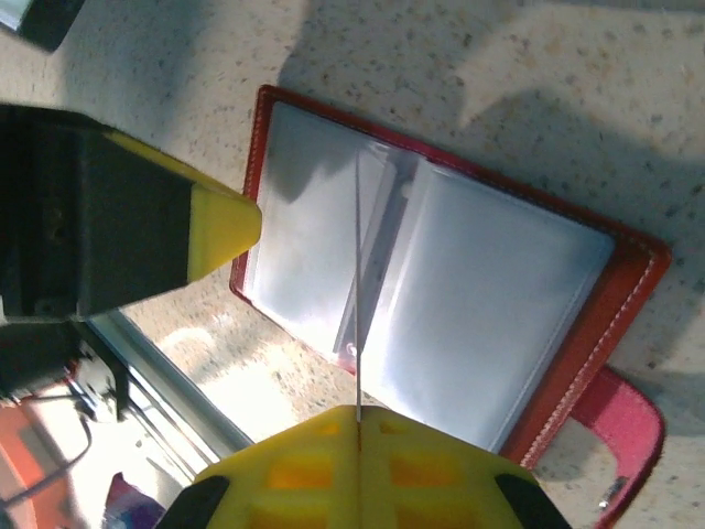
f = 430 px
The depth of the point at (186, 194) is 5.6 in.
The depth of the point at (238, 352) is 9.8 in.
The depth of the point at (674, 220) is 4.3 in.
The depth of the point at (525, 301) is 5.1 in.
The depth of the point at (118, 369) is 14.2 in.
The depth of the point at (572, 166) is 4.8 in.
